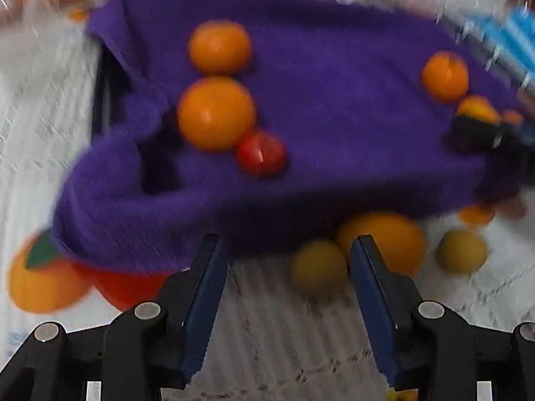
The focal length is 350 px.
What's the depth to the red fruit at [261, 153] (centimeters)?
roughly 16.5cm
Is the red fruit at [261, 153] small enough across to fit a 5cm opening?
yes
